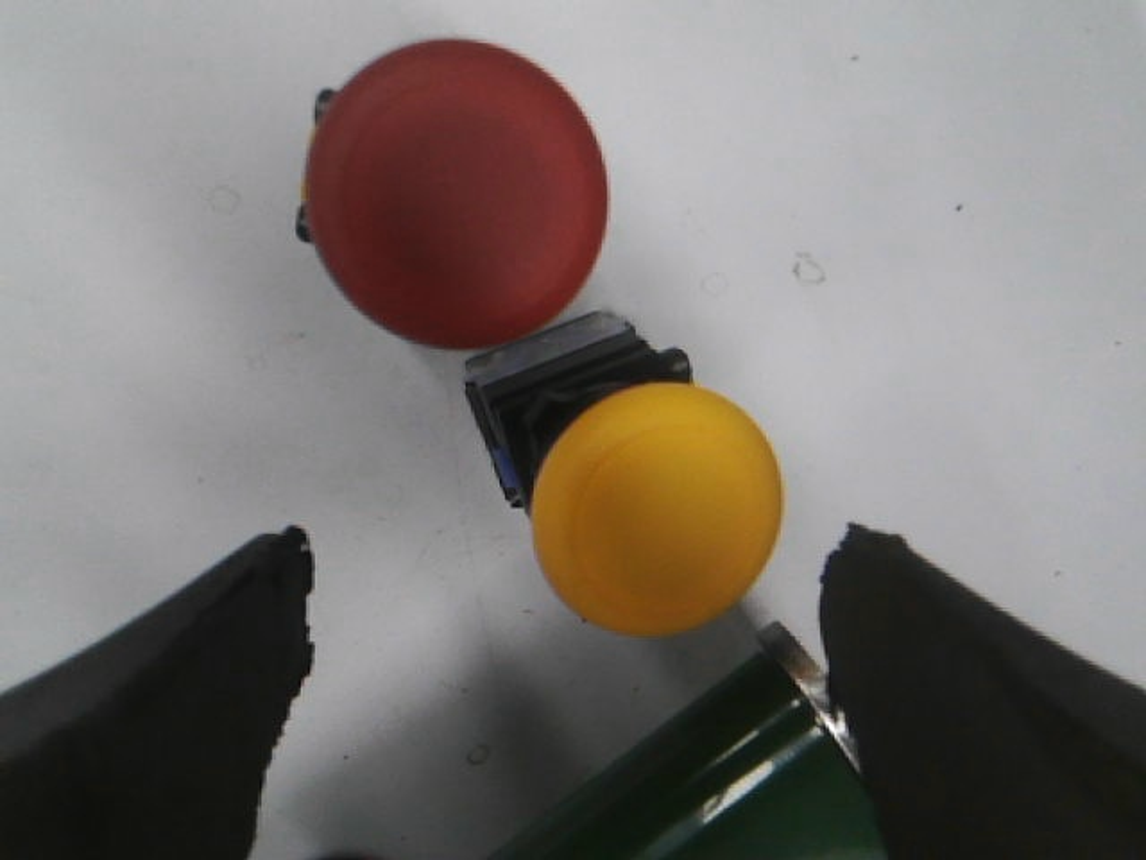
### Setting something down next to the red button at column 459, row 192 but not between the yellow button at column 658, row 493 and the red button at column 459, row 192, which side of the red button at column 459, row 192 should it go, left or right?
left

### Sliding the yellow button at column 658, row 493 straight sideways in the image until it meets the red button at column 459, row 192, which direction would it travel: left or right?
left

